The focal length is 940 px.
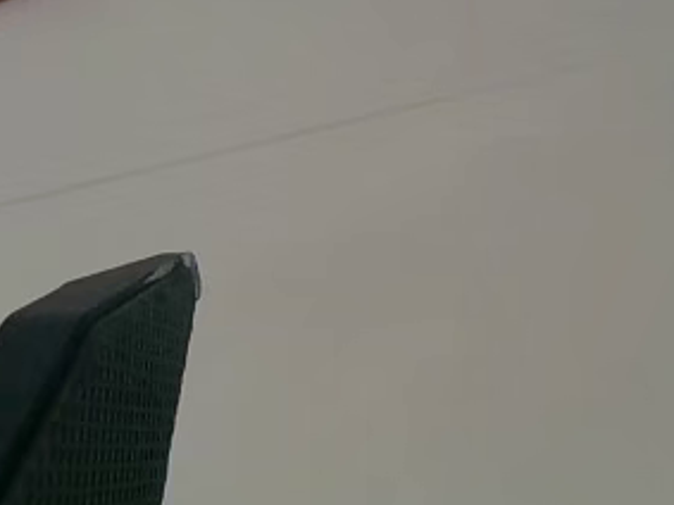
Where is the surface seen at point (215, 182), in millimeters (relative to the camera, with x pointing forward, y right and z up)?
(355, -44, 27)

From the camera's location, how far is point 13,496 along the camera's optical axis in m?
0.065

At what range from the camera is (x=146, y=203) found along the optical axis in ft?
1.169

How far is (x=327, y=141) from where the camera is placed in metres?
0.356

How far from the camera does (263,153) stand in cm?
36.1

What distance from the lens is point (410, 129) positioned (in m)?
0.345

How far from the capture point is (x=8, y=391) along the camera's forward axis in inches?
2.84

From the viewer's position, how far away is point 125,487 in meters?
0.083

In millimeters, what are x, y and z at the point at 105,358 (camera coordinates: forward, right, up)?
(80, -19, -9)

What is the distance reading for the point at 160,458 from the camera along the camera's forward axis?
9.5cm

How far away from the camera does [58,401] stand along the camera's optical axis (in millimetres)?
71
